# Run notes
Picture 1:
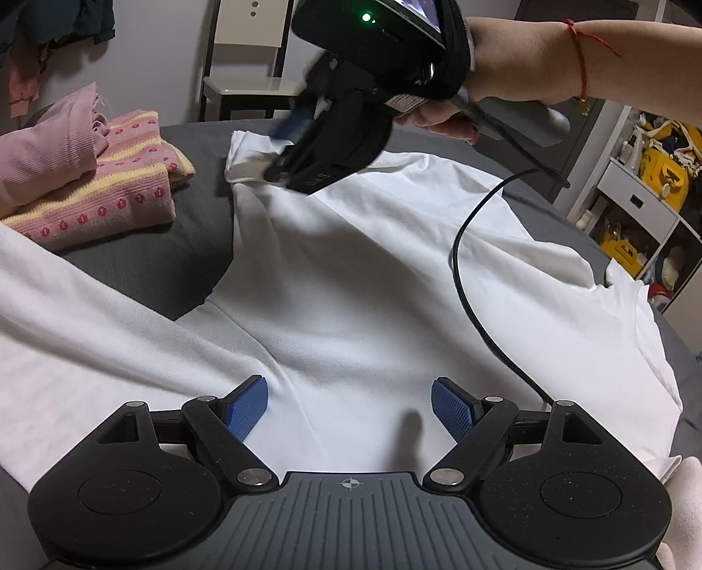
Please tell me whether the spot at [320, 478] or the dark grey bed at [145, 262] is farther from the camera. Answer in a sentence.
Comparing how far the spot at [320, 478] and the dark grey bed at [145, 262] are from the camera, the farther is the dark grey bed at [145, 262].

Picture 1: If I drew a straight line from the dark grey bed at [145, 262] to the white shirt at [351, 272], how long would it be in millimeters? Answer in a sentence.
The distance separating the dark grey bed at [145, 262] and the white shirt at [351, 272] is roughly 131 mm.

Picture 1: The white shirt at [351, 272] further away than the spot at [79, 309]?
yes

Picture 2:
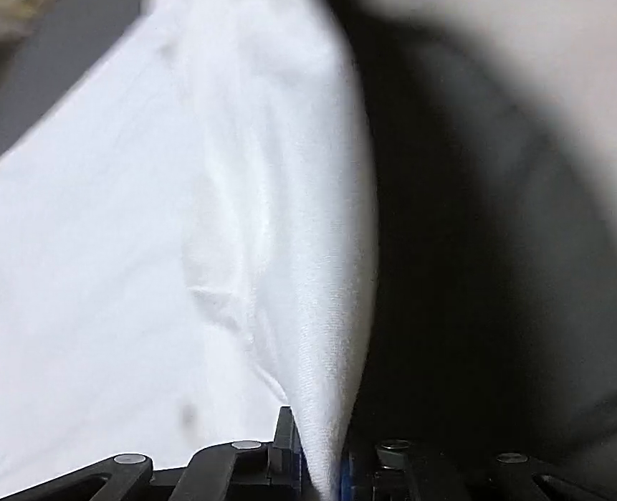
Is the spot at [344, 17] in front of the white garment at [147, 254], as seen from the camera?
yes

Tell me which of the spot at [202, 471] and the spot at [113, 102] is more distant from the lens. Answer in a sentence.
Of the spot at [202, 471] and the spot at [113, 102], the more distant from the viewpoint is the spot at [113, 102].

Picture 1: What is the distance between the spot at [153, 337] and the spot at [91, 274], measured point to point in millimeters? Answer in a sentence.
The distance from the spot at [153, 337] to the spot at [91, 274] is 78 mm.

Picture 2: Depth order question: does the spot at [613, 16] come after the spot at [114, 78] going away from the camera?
no

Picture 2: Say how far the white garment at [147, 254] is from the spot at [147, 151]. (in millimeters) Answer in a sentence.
The direct distance between the white garment at [147, 254] and the spot at [147, 151] works out to 78 mm.

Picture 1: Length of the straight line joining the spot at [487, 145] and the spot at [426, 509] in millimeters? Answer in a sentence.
The spot at [487, 145] and the spot at [426, 509] sit about 2860 mm from each other.

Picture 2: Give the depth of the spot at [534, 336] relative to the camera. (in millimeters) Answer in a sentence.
The range from the camera to the spot at [534, 336] is 196 mm.

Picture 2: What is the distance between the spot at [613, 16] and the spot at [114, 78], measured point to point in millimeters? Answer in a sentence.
Measured point to point, the spot at [613, 16] and the spot at [114, 78] are 382 mm apart.

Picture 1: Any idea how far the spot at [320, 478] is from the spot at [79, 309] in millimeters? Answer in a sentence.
Going straight from the spot at [320, 478] to the spot at [79, 309] covers 139 mm.

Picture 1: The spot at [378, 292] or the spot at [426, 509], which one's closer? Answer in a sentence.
From the camera's viewpoint, the closer of the spot at [426, 509] and the spot at [378, 292] is the spot at [426, 509].

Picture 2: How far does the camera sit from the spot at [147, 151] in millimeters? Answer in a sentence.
The photo places the spot at [147, 151] at a depth of 363 mm.

